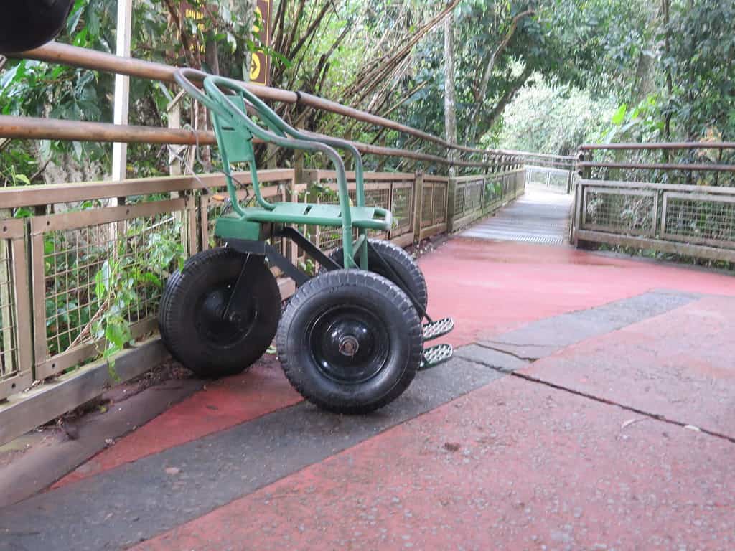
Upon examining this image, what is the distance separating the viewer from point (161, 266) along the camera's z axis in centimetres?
260

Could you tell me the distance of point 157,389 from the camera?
2705mm

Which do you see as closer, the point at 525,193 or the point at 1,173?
the point at 1,173

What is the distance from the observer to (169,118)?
3.05 metres

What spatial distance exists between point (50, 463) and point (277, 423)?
0.73 m

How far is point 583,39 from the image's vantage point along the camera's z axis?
47.3 ft

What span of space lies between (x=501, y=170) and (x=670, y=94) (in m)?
7.02

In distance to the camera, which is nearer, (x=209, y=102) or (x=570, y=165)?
(x=209, y=102)

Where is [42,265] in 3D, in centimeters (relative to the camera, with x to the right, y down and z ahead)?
(-97, -3, 202)

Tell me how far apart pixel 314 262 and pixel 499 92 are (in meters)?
12.7

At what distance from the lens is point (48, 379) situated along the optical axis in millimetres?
2109

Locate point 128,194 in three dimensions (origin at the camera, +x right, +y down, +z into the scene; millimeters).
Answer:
(-839, -286, 2377)

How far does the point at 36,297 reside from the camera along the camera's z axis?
2004 mm

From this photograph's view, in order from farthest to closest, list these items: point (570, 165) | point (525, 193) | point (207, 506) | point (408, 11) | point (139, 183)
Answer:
1. point (570, 165)
2. point (525, 193)
3. point (408, 11)
4. point (139, 183)
5. point (207, 506)

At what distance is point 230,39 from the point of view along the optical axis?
3.29 m

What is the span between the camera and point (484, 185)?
1185 centimetres

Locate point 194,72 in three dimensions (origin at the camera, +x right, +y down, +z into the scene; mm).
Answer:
(-666, -785, 2609)

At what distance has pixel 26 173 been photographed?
3.90 meters

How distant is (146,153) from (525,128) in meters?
32.0

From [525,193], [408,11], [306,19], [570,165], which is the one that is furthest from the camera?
[570,165]

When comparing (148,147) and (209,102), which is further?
(148,147)

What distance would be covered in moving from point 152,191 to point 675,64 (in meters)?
7.74

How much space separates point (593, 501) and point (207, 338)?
61.3 inches
